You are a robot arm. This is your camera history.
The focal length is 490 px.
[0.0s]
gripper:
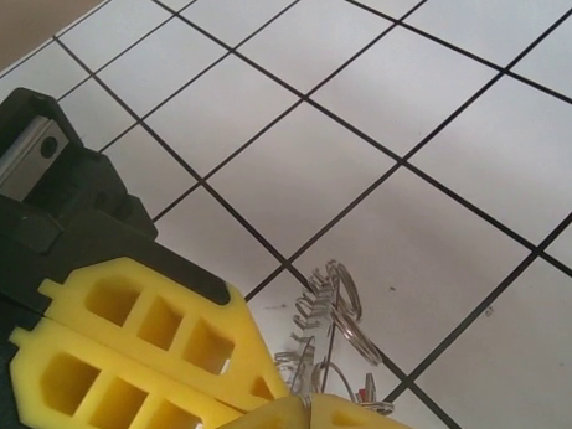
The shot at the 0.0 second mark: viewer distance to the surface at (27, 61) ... 52 cm
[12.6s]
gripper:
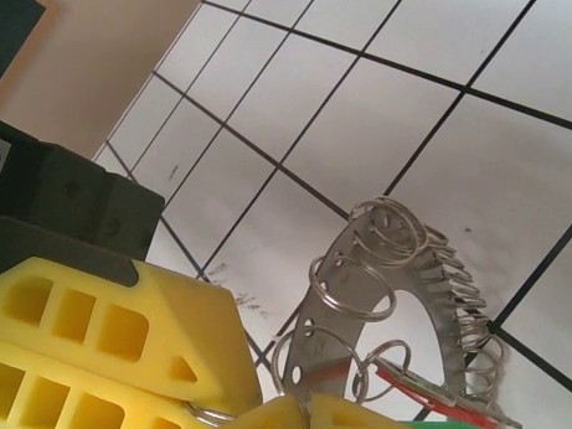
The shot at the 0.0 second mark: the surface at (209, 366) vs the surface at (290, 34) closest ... the surface at (209, 366)
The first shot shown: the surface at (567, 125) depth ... 30 cm
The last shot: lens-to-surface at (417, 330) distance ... 24 cm
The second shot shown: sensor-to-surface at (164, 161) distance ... 48 cm
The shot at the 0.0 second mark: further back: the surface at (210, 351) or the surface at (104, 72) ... the surface at (104, 72)
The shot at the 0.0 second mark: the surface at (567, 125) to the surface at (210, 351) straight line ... 28 cm
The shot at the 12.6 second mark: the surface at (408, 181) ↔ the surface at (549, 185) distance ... 8 cm
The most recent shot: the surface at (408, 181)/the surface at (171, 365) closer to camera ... the surface at (171, 365)
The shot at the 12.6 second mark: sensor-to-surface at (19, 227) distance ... 11 cm
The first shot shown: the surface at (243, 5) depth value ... 47 cm
